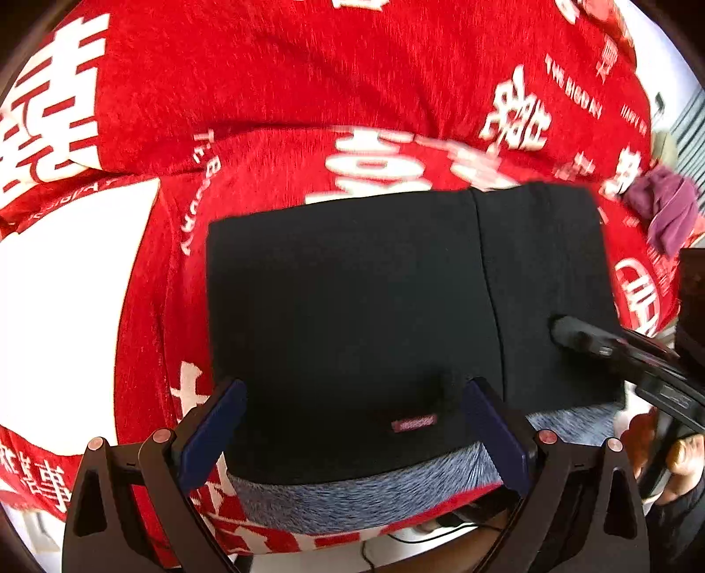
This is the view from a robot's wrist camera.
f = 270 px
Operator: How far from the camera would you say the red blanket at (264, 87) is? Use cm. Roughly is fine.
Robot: Its depth is about 28 cm.
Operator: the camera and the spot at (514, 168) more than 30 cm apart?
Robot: Yes.
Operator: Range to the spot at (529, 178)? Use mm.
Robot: That's 461 mm.
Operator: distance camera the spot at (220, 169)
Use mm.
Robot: Approximately 346 mm.
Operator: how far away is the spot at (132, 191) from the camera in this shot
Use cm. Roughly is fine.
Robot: Estimated at 27 cm.
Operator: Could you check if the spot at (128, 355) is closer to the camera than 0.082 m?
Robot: No.
